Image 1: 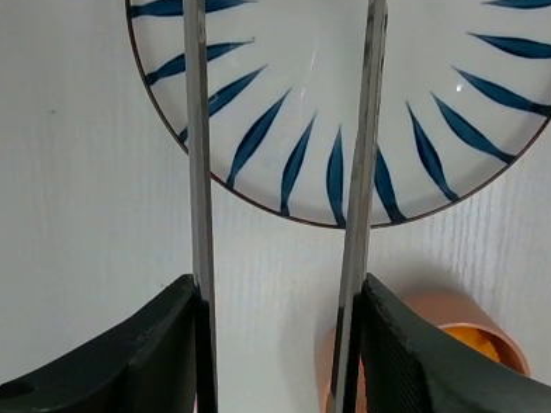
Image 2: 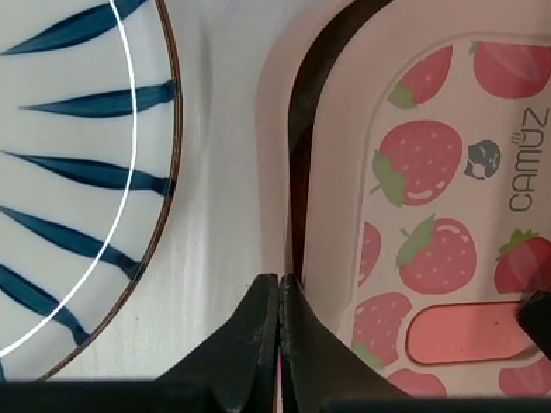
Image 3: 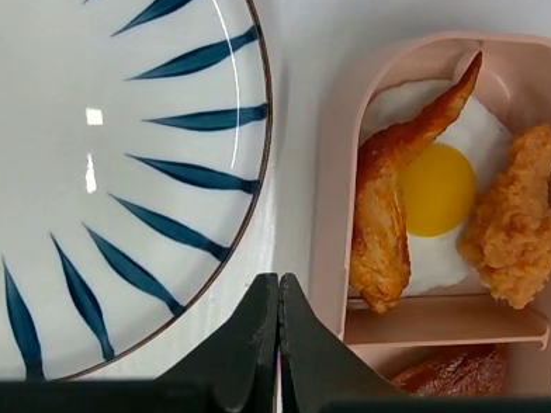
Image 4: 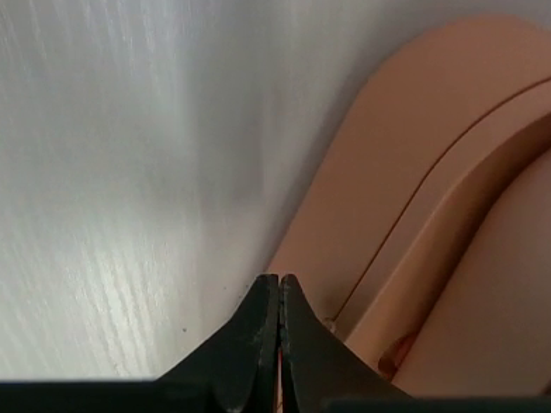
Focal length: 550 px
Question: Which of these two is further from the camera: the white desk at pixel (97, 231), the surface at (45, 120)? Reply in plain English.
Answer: Looks like the white desk at pixel (97, 231).

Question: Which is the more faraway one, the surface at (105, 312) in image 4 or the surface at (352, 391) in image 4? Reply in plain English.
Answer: My answer is the surface at (105, 312) in image 4.

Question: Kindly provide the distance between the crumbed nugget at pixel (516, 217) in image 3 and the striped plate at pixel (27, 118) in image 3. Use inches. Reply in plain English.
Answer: It's about 7.2in.

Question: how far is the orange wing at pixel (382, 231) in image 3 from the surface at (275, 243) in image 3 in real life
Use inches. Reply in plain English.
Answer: Roughly 1.9in in a straight line.

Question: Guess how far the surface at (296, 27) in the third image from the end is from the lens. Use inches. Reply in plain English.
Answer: Roughly 6.6in from the viewpoint.

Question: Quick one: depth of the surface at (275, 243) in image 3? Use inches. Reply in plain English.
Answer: Looks like 9.0in.

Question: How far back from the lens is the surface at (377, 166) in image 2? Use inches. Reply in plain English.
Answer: Roughly 5.4in from the viewpoint.

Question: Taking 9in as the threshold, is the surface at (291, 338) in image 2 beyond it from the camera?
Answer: No.

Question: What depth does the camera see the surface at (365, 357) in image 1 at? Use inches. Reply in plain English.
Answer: Around 5.3in.

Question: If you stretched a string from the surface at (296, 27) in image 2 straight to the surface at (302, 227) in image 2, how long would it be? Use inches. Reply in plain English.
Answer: 2.5in or so.

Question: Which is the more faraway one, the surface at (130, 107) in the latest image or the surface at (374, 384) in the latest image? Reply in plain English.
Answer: The surface at (130, 107) in the latest image sits farther back.

